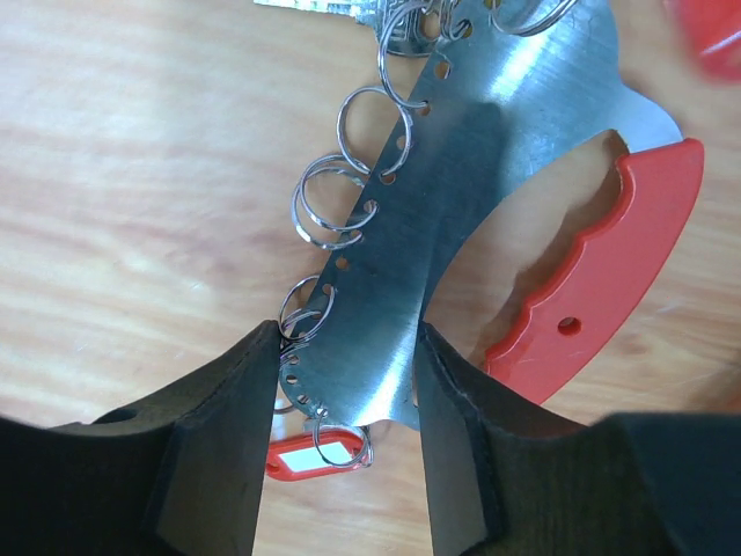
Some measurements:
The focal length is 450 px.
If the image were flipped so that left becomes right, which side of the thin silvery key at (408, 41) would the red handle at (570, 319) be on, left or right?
left

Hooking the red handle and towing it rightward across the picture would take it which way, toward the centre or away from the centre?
away from the centre

